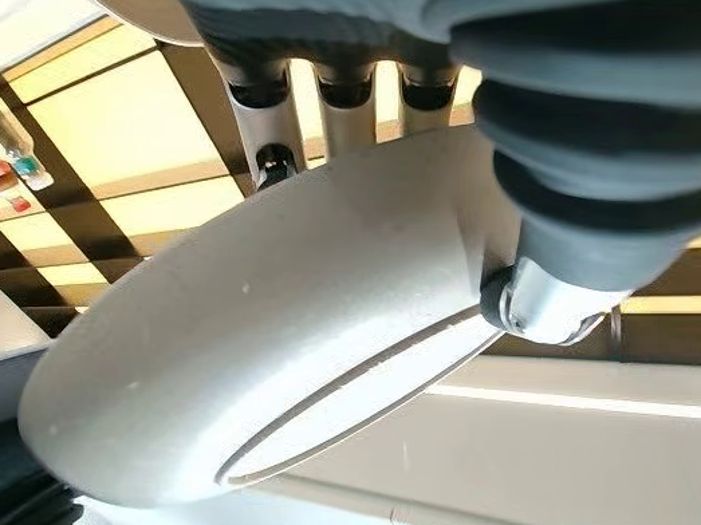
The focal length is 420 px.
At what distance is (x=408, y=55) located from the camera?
0.098m

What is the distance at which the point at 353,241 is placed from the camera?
0.094 m

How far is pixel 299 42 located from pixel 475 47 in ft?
0.152

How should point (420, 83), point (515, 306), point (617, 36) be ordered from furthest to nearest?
point (420, 83)
point (515, 306)
point (617, 36)

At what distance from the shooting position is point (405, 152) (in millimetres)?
100

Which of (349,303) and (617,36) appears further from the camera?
(349,303)

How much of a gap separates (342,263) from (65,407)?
78 millimetres

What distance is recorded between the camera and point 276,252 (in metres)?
0.095

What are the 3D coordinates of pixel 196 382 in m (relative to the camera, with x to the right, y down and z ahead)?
(-0.034, 0.027, 0.097)

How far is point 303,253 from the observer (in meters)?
0.094

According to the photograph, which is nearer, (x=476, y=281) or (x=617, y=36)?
(x=617, y=36)

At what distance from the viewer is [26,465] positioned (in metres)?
0.165

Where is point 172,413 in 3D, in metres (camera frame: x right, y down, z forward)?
(-0.041, 0.035, 0.100)

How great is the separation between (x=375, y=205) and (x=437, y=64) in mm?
46

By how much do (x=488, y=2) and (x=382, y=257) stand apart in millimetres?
55

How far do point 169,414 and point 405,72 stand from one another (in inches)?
4.45

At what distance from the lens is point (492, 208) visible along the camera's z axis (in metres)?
0.095

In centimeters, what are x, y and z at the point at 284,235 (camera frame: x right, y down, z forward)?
(-1.5, -0.6, 9.6)

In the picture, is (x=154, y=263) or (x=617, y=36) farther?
(x=154, y=263)

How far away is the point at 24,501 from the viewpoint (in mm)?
184

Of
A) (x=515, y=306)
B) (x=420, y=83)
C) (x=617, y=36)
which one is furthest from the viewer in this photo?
(x=420, y=83)

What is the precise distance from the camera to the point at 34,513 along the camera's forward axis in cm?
19.4
